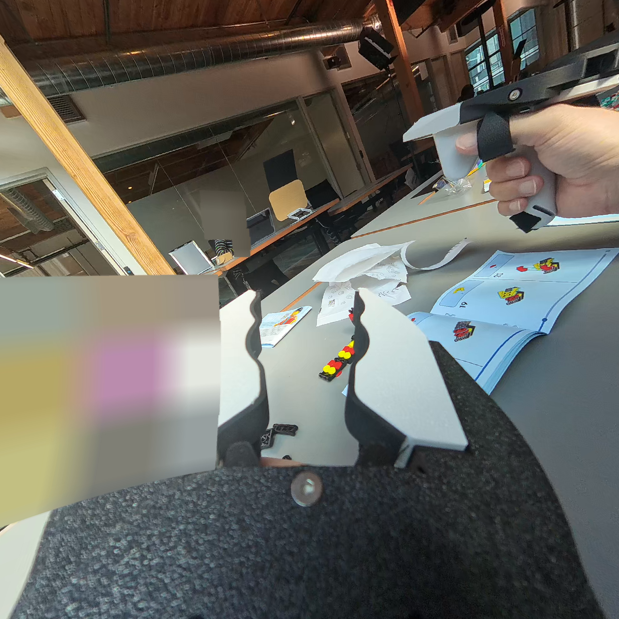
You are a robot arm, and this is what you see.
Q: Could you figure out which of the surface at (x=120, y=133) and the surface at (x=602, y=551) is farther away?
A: The surface at (x=120, y=133) is more distant.
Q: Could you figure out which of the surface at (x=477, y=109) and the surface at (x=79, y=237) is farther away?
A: The surface at (x=79, y=237) is more distant.
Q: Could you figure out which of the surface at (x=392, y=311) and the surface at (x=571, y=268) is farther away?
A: The surface at (x=571, y=268) is more distant.
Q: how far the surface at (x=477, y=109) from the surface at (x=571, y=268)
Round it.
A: Best guess: 17 centimetres.
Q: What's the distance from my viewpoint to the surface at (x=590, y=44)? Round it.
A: It's about 22 centimetres away.
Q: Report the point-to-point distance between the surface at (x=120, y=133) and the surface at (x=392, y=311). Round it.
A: About 435 centimetres, straight-line.
